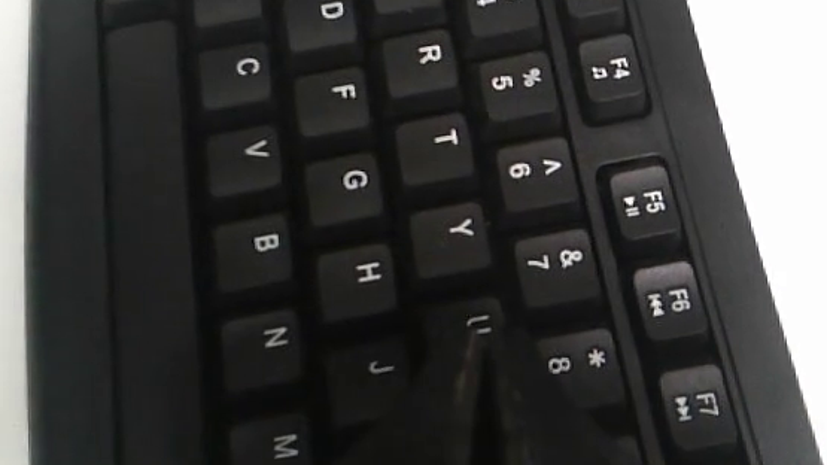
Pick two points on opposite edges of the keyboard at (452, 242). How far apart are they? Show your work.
Real size ≈ 14.2 cm
Opposite edges: (37, 242), (753, 242)
Size in the image = 753 - 37 = 716 px
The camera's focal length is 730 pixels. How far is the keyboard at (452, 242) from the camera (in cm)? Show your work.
Depth = focal length * real size / size in the image = 730 * 14.2 / 716 = 14.5 cm
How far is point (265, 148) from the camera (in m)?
0.149
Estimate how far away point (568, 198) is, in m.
0.142
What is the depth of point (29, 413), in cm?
14.6
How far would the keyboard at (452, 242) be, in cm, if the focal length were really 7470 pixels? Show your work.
Depth = focal length * real size / size in the image = 7470 * 14.2 / 716 = 148.1 cm
